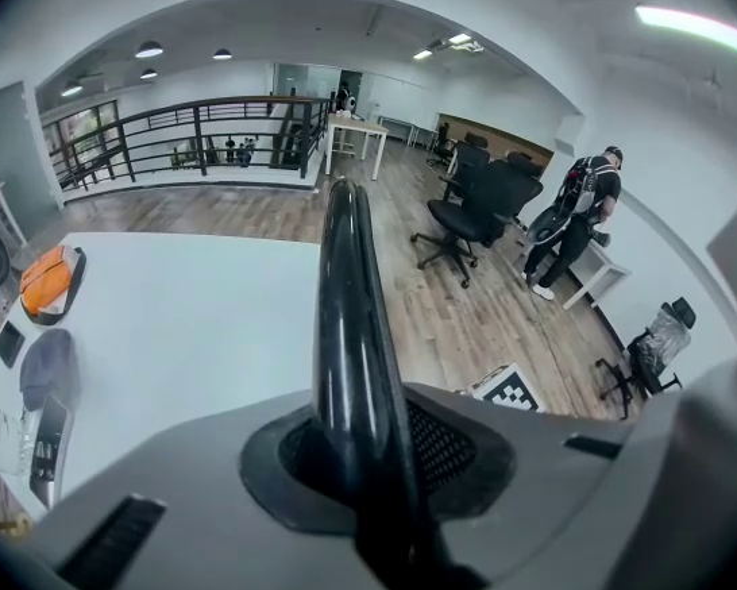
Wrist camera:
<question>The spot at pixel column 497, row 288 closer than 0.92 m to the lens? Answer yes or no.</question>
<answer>no</answer>
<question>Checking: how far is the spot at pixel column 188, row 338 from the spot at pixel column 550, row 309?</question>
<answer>The distance is about 263.9 cm.</answer>
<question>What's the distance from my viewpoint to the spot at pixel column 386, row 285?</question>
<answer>The camera is 147.9 cm from the spot at pixel column 386, row 285.</answer>
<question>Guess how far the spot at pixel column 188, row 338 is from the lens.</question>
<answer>Looks like 24.6 cm.</answer>
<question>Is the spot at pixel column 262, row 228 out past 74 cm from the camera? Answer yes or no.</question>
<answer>yes</answer>
